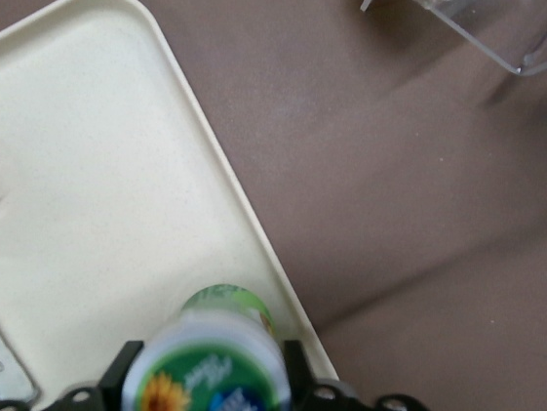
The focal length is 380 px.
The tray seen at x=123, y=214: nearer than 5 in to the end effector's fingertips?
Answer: Yes.
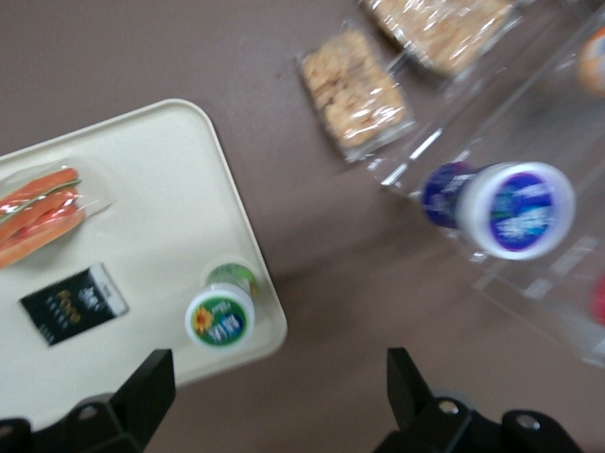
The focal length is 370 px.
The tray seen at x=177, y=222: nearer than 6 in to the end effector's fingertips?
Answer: No.
